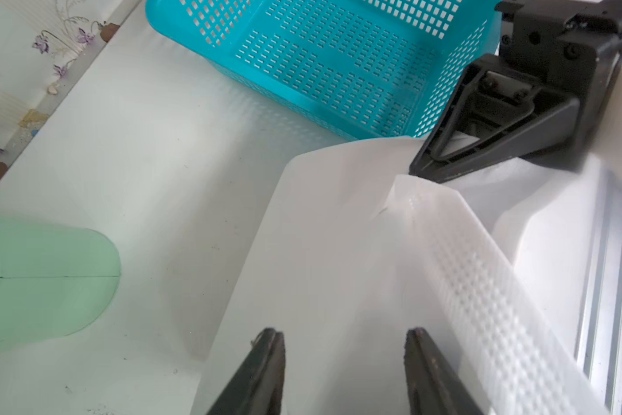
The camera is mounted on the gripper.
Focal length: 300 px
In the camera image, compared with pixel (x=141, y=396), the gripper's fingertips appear higher.
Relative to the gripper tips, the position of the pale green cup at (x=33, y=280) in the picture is higher.
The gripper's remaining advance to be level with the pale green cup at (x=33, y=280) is 11.0 centimetres.
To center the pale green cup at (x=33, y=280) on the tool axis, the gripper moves 24.3 centimetres left and 8.6 centimetres down.
